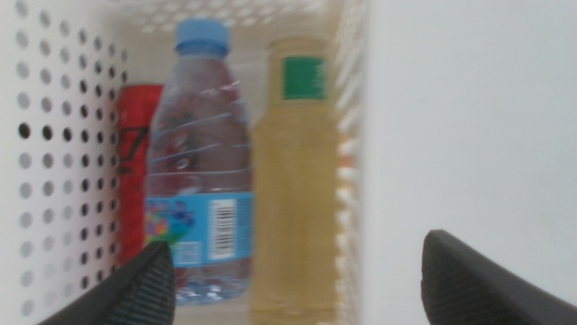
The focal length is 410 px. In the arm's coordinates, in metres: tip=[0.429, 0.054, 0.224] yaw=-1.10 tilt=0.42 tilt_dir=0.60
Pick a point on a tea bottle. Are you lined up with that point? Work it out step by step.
Tea bottle: pixel (293, 190)
Going straight down, the gripper lands at: (310, 225)
Gap right in the picture ≈ -0.010 m
Gap up in the picture ≈ 0.021 m
Picture right, in the arm's axes = (cos(yaw), sin(yaw)) = (cos(-1.10), sin(-1.10)) = (0.454, -0.891)
Picture up, in the arm's axes = (-sin(yaw), cos(yaw)) = (0.891, 0.454)
Move = gap right × picture right + gap up × picture up = -0.010 × (0.454, -0.891) + 0.021 × (0.891, 0.454) = (0.014, 0.018) m
Goal = tip + move = (0.429, 0.054) + (0.014, 0.018) = (0.443, 0.072) m
Length of the move = √(0.014² + 0.018²) = 0.023 m
Lined up (within 0.02 m)? 0.023 ≥ 0.02, so no
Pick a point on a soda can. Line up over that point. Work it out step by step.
Soda can: pixel (136, 171)
Going straight down, the gripper lands at: (310, 225)
Gap right in the picture ≈ -0.120 m
Gap up in the picture ≈ 0.037 m
Picture right, in the arm's axes = (cos(yaw), sin(yaw)) = (cos(-1.10), sin(-1.10)) = (0.454, -0.891)
Picture up, in the arm's axes = (-sin(yaw), cos(yaw)) = (0.891, 0.454)
Move = gap right × picture right + gap up × picture up = -0.120 × (0.454, -0.891) + 0.037 × (0.891, 0.454) = (-0.022, 0.124) m
Goal = tip + move = (0.429, 0.054) + (-0.022, 0.124) = (0.407, 0.178) m
Length of the move = √((-0.022)² + 0.124²) = 0.126 m
Lined up to begin with (within 0.02 m)? 0.126 ≥ 0.02, so no
